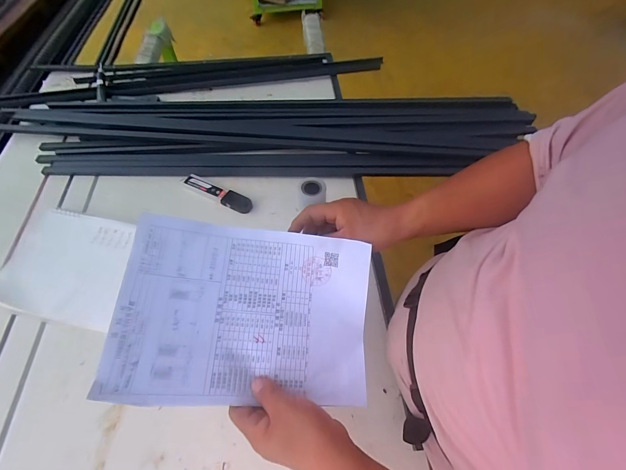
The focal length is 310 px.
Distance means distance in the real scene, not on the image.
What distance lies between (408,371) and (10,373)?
575mm

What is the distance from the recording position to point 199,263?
0.393 metres

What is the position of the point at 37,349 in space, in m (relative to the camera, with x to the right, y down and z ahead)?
(-0.422, 0.175, 0.480)

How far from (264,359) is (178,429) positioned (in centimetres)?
17.9

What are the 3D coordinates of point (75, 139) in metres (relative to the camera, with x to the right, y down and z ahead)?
(-0.534, -0.216, 0.704)

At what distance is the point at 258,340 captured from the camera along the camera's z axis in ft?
1.250

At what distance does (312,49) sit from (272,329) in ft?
3.226

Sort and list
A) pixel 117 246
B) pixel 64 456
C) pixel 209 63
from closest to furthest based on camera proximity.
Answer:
pixel 64 456
pixel 117 246
pixel 209 63

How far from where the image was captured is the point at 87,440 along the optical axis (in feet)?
1.375

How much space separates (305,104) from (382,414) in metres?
0.659

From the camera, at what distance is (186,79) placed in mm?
838

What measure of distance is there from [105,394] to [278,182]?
461mm

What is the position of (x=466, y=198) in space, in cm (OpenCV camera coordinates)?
(19.2, -4.6, 39.3)

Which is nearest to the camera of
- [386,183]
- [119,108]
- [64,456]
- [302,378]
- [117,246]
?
[302,378]

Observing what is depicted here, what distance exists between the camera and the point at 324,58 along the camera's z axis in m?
0.894

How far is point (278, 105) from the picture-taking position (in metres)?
0.770

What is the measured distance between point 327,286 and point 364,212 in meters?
0.109

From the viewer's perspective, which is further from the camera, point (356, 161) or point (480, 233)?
point (356, 161)

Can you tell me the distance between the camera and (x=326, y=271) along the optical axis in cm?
41.5

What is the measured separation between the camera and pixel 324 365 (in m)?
0.384

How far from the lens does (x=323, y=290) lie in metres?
0.414

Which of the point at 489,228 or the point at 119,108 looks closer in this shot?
the point at 489,228

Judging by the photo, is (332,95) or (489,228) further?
(332,95)
